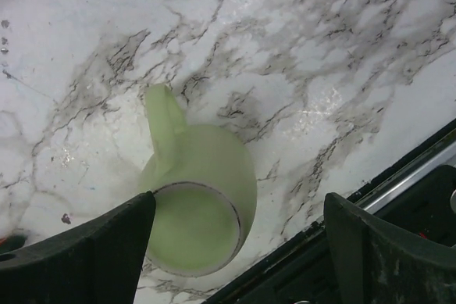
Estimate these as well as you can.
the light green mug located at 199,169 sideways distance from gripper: Left: 2 cm.
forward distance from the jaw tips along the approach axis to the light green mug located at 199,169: 2 cm.
